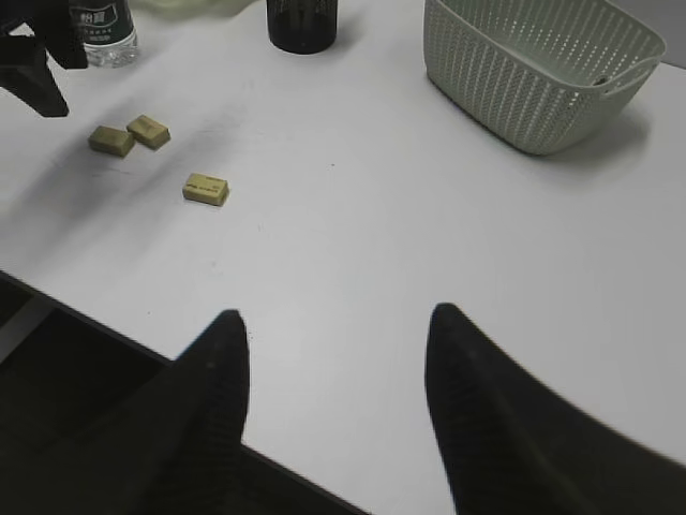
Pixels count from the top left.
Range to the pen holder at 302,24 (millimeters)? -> The depth is 560 mm.
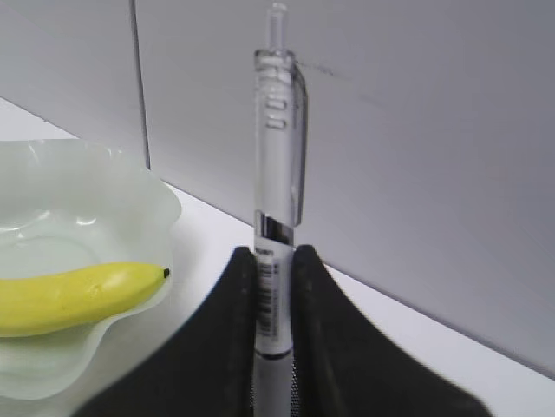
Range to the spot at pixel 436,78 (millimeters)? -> The depth is 234 mm.
